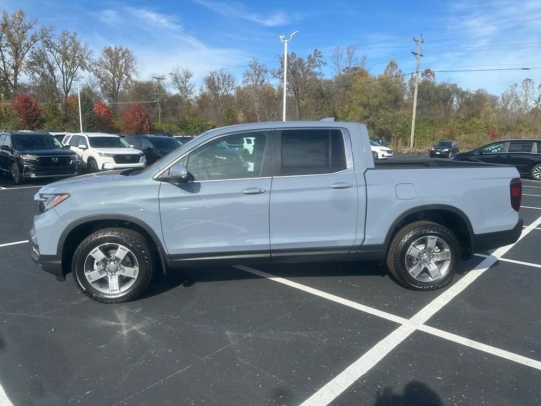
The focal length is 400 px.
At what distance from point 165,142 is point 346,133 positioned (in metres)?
14.7

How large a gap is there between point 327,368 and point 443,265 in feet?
7.15

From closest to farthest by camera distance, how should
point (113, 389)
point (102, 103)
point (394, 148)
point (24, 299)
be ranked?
point (113, 389), point (24, 299), point (394, 148), point (102, 103)

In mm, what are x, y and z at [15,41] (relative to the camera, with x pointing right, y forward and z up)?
(-30443, 48040, 19234)

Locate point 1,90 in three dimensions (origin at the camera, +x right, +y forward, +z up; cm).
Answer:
(-3036, 4554, 1267)

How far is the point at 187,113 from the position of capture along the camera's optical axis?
57.2 meters

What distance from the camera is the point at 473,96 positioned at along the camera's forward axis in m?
52.0

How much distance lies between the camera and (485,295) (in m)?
4.48

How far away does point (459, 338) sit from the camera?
11.6 feet

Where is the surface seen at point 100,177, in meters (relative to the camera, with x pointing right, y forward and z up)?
(-1.88, 4.45, 0.28)

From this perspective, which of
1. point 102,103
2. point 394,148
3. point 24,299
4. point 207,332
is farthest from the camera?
point 102,103

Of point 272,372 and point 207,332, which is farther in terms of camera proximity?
point 207,332

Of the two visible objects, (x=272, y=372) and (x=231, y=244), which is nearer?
(x=272, y=372)

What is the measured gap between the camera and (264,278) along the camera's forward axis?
4988 mm

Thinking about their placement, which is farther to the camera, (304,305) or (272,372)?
(304,305)

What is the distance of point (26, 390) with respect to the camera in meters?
2.88

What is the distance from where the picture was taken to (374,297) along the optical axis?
4.42 metres

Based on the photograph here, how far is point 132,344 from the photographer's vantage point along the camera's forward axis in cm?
348

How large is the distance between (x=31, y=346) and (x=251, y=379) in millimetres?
1966

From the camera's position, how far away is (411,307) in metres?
4.18

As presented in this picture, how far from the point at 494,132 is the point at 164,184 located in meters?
44.9

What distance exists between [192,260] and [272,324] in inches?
42.3

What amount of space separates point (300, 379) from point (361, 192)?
6.70ft
